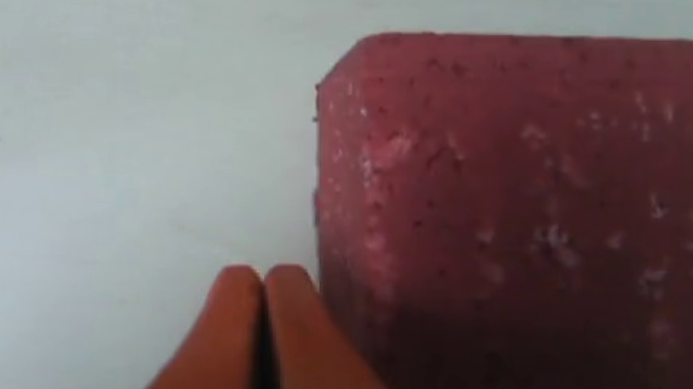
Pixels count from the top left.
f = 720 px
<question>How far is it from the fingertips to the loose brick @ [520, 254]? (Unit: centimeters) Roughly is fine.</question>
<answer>4</answer>
